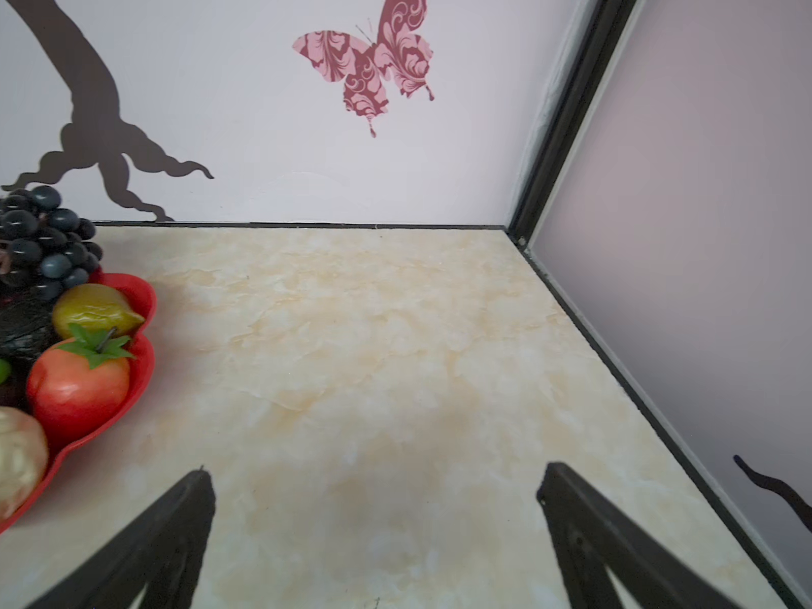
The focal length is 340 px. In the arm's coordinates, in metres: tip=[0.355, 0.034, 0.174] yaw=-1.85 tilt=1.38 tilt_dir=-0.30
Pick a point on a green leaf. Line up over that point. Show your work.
Green leaf: at (94, 354)
Where the gripper would land: below the picture
Error right in the picture ≈ -0.189 m
Error up in the picture ≈ 0.116 m
Picture right, in the arm's axes = (cos(yaw), sin(yaw)) = (cos(-1.85), sin(-1.85)) = (-0.276, -0.961)
Picture up, in the arm's axes = (-sin(yaw), cos(yaw)) = (0.961, -0.276)
Move = error right × picture right + error up × picture up = -0.189 × (-0.276, -0.961) + 0.116 × (0.961, -0.276) = (0.164, 0.150) m
Target = tip + move = (0.355, 0.034) + (0.164, 0.150) = (0.519, 0.184) m
Length of the move = √(0.164² + 0.150²) = 0.222 m
Lined up to begin with (within 0.02 m)? 0.222 ≥ 0.02, so no
